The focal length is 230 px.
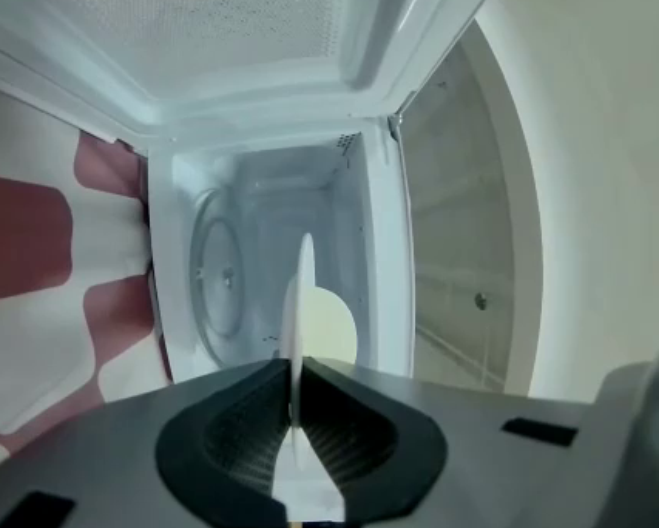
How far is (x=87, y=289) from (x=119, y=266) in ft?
0.132

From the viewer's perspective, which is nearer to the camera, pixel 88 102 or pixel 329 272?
pixel 88 102

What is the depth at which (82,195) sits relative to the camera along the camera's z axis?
10.9 cm

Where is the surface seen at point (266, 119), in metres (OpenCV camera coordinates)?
(-0.047, -0.114, 0.159)

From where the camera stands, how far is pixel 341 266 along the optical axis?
431 millimetres

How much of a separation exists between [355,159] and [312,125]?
5.9 cm

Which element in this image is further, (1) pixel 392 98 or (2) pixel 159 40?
(1) pixel 392 98

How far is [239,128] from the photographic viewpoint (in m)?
0.163

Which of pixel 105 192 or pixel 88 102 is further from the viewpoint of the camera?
pixel 105 192

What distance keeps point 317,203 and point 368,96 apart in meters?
0.301

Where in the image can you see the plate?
[300,303]

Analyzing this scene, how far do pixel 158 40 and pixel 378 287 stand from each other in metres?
0.231

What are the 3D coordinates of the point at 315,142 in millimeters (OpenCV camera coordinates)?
(-10, -115, 204)

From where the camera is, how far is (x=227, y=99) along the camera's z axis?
129 millimetres

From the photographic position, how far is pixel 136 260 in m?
0.174

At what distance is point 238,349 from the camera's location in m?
0.331

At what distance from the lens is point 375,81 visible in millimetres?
127

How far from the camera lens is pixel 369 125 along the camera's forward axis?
0.187 meters
